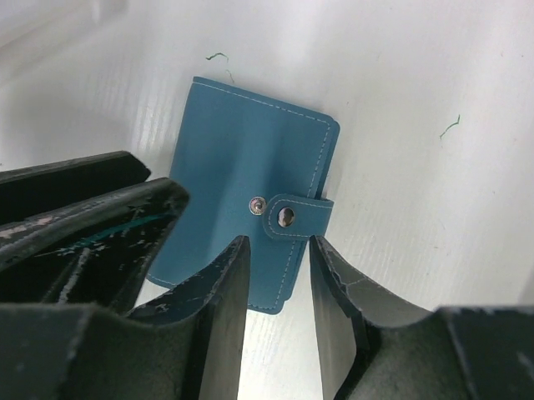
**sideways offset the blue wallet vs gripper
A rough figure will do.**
The horizontal offset in the image from the tool tip to the blue wallet is 0.01 meters left.

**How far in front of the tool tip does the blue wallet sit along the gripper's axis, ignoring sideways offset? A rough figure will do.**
The approach-axis offset between the TCP and the blue wallet is 0.05 meters.

